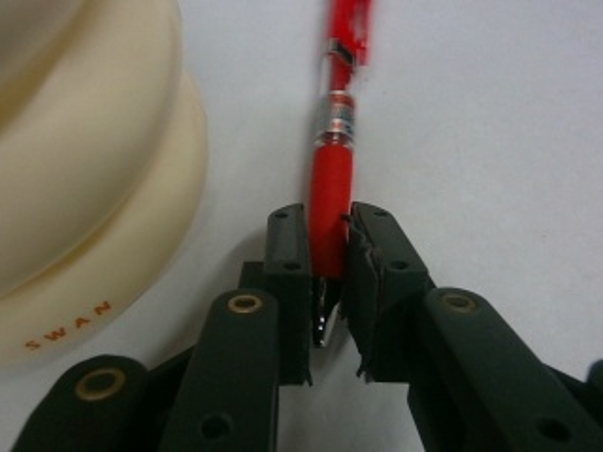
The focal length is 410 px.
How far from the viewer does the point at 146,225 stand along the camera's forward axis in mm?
85

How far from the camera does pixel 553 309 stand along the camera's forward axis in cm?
11.5

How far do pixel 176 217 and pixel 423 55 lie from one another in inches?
4.30

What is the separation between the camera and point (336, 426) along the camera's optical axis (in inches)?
3.96

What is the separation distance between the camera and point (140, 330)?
0.11 meters

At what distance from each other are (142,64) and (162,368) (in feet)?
0.16

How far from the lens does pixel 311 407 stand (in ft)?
0.34

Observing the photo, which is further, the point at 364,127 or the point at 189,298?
the point at 364,127

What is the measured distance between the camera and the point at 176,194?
95 millimetres

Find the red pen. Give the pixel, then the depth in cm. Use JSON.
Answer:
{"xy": [332, 179], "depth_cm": 10.2}

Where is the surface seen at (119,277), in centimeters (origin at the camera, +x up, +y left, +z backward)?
(-1.1, 3.8, -8.5)

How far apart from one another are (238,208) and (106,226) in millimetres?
51

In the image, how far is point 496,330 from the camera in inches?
2.53

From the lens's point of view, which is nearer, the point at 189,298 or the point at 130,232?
the point at 130,232

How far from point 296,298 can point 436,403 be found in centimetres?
2.9

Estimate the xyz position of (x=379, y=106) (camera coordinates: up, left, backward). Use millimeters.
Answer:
(41, -26, -140)

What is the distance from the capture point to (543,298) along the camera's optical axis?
0.380 feet

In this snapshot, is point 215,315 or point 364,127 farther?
point 364,127
